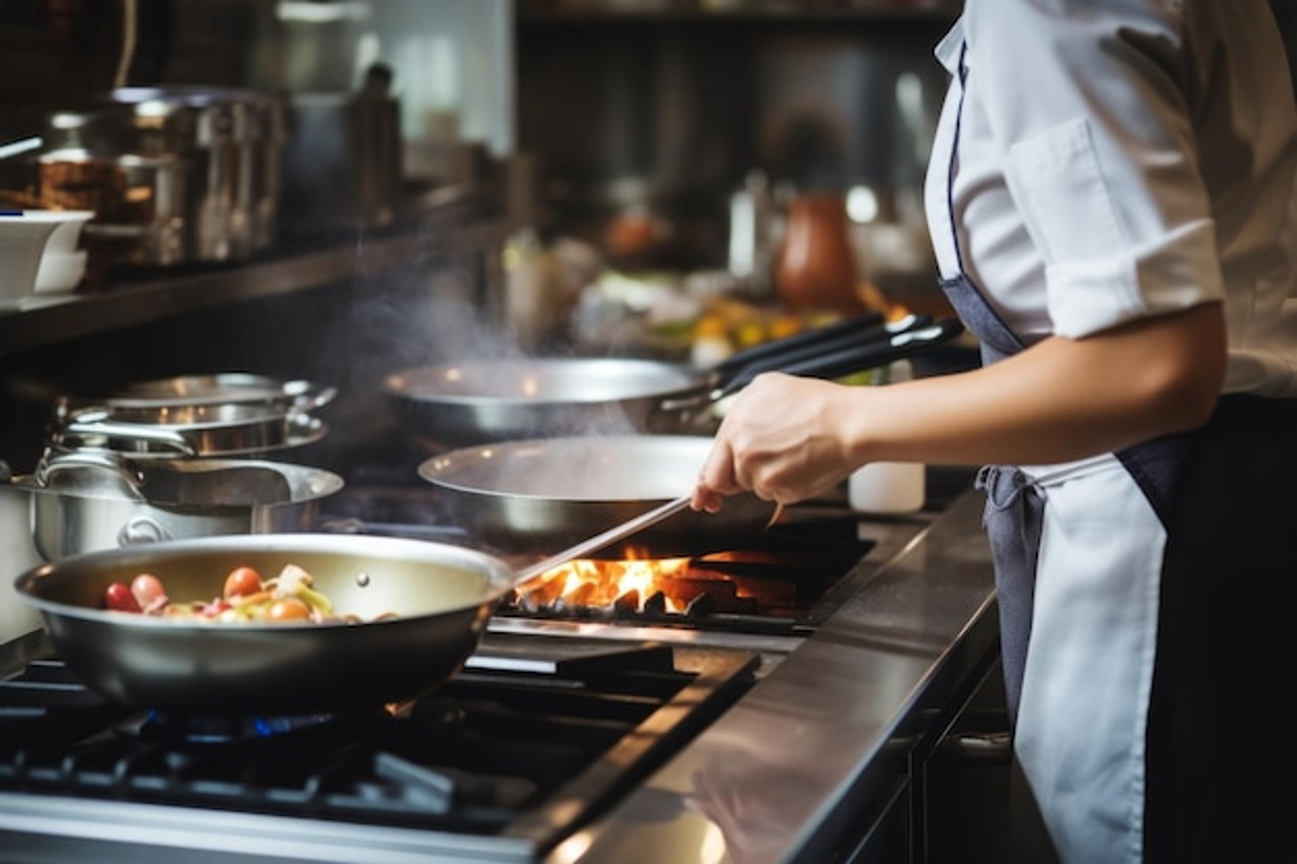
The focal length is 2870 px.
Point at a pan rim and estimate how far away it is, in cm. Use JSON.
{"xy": [262, 545], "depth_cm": 181.3}
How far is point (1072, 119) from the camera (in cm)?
165.4
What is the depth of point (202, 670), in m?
1.61
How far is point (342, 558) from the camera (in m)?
1.81
